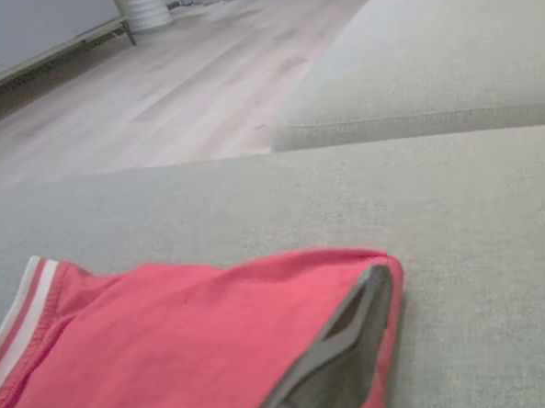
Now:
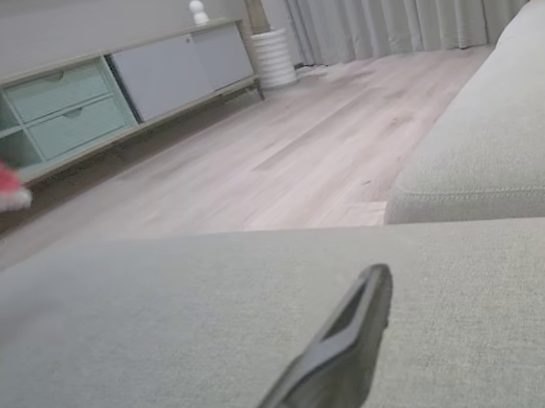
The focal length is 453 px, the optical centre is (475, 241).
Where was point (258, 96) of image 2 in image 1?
[129, 40]
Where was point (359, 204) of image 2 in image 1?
[254, 149]
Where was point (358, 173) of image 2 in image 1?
[251, 119]
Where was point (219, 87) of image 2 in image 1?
[80, 32]
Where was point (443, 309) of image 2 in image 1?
[310, 208]
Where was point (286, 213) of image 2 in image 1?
[174, 164]
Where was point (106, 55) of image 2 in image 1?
out of view
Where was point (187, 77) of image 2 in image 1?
[40, 21]
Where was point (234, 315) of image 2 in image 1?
[120, 232]
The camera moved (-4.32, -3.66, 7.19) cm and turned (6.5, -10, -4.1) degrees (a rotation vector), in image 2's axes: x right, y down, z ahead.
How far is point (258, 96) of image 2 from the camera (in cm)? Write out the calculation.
Match in image 1: (129, 40)
Lens distortion: too large to triangulate
Depth by eye ≈ 305.5 cm
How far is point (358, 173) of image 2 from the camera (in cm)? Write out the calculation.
Match in image 1: (251, 119)
Lens distortion: small
With the camera's turn undone = (251, 119) rotated by (-6.5, 10, 4.1) degrees = (353, 167)
Shift in y = 167 − 173 = -6 px, too small to triangulate
Depth by eye ≈ 159.1 cm
